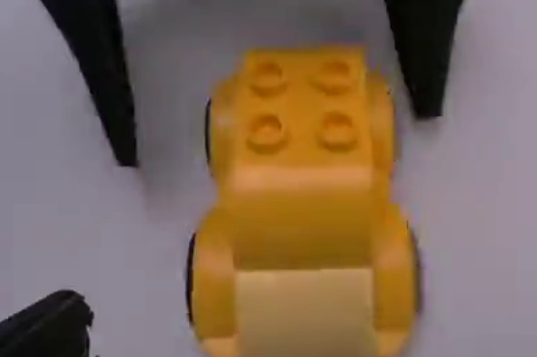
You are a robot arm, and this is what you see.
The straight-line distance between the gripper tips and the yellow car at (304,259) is 3.3 cm.
